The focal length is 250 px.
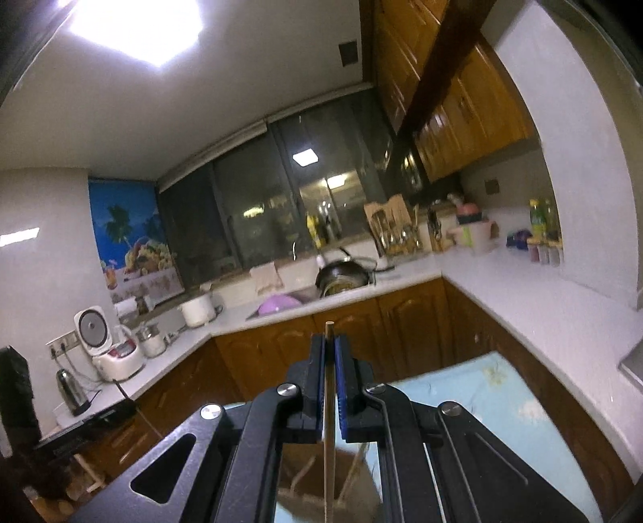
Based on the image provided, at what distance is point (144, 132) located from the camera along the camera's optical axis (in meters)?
1.191

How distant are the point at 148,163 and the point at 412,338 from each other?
246.0 cm

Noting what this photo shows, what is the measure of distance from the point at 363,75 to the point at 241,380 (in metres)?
2.441

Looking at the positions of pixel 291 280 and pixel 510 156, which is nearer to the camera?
pixel 510 156

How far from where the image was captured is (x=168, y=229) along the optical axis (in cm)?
208.5

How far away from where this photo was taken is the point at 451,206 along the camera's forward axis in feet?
5.299

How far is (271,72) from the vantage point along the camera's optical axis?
119.6cm

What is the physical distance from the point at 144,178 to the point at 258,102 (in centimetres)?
134.8

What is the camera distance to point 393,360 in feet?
4.234

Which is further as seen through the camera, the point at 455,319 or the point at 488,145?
the point at 455,319

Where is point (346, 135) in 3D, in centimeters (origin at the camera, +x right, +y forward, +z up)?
(15.7, 174.0, 111.6)

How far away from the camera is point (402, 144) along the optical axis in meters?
1.683

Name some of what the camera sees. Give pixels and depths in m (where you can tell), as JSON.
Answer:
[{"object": "brown holder", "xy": [349, 479], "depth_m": 0.207}, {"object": "wooden chopstick", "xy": [328, 402]}]

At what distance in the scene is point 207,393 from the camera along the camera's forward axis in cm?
122.8

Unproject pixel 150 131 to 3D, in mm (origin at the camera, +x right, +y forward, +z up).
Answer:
(-1282, 1221, 1047)

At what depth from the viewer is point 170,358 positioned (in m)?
1.119

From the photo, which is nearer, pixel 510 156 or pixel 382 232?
pixel 510 156

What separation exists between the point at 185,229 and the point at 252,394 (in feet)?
5.369
